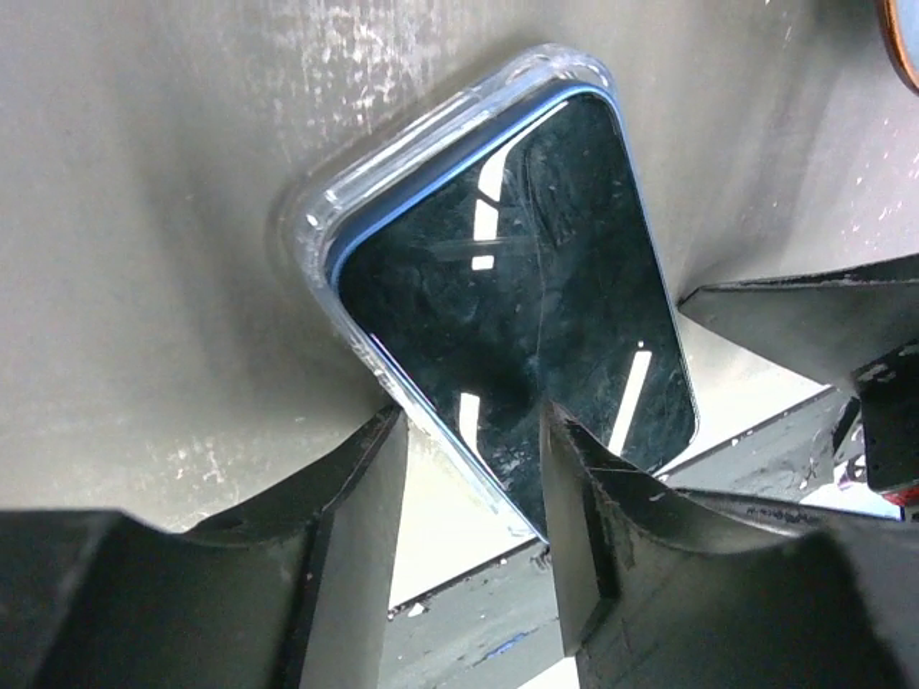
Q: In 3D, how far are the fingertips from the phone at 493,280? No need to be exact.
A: 0.04 m.
